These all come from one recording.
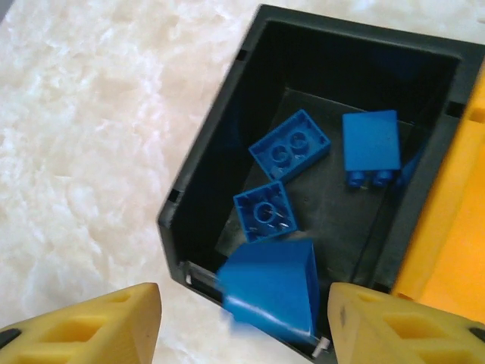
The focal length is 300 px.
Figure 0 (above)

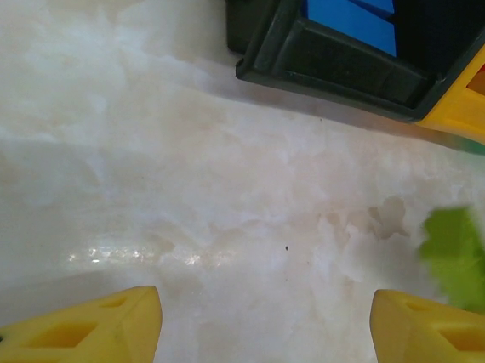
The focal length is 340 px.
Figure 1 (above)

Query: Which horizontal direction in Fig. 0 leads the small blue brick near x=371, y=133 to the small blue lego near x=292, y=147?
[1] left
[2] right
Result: 1
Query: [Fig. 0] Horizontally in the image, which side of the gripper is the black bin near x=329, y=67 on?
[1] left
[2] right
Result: 2
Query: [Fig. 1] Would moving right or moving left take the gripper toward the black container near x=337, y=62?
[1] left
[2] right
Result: 2
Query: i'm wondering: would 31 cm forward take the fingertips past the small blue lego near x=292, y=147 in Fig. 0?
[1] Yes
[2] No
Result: 1
